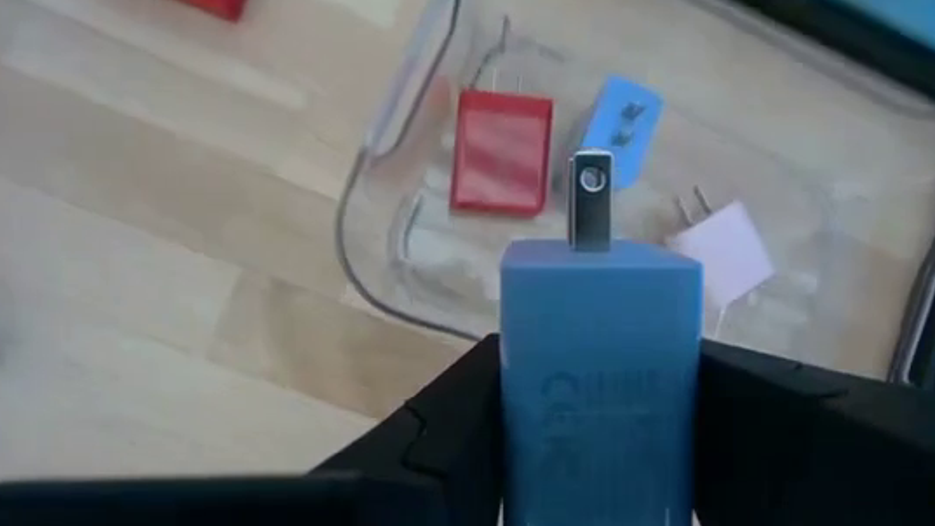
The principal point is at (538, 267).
Taking the camera as the origin, where is the red charger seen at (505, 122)? Express it as x, y, z in cm along x right, y down, z forward. -1.4, -6.6, 26.8
